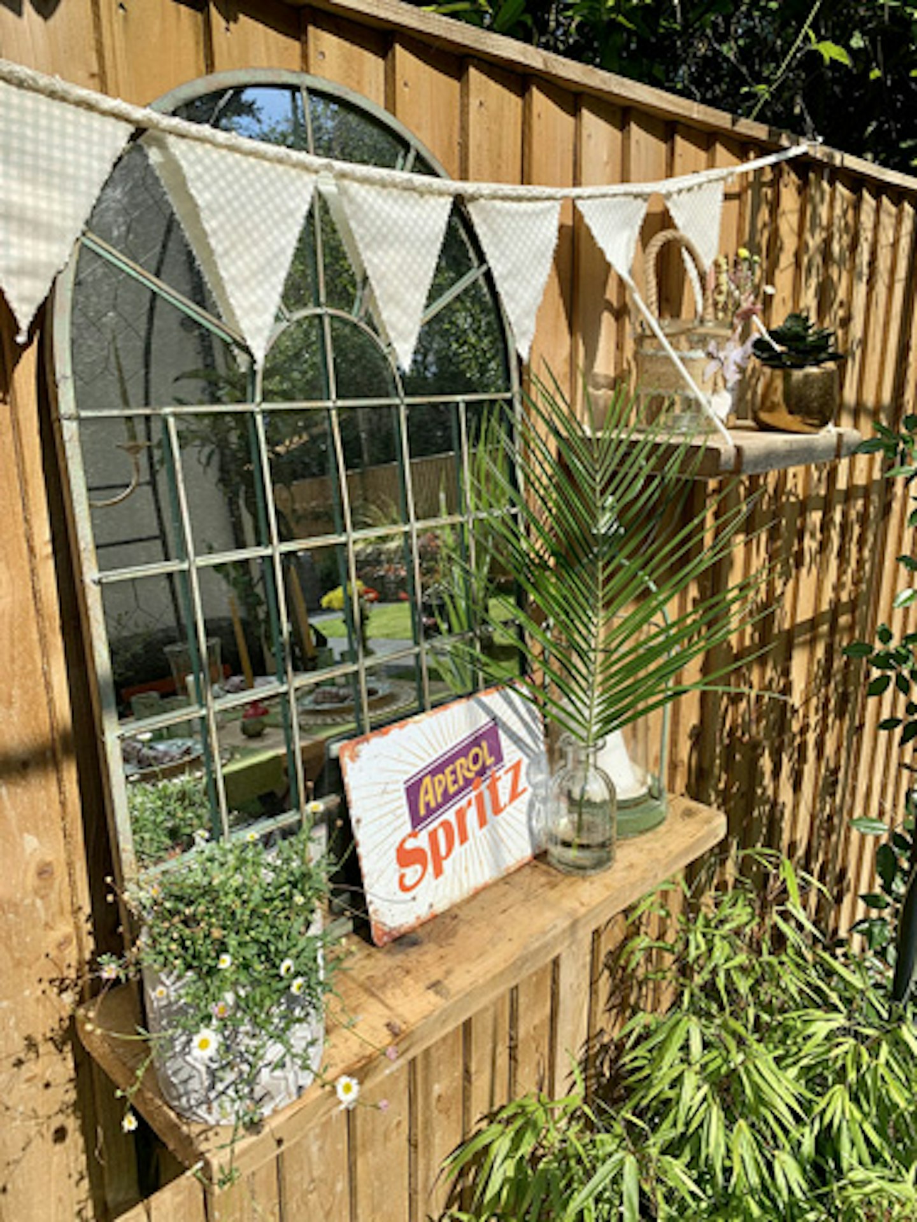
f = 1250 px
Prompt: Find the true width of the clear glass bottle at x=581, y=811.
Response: 0.08 m

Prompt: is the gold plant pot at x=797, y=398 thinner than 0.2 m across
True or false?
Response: true

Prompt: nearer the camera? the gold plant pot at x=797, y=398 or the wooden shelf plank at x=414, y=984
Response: the wooden shelf plank

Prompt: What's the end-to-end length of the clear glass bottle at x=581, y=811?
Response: 0.15 m

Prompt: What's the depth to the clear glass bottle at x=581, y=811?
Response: 1.45 m

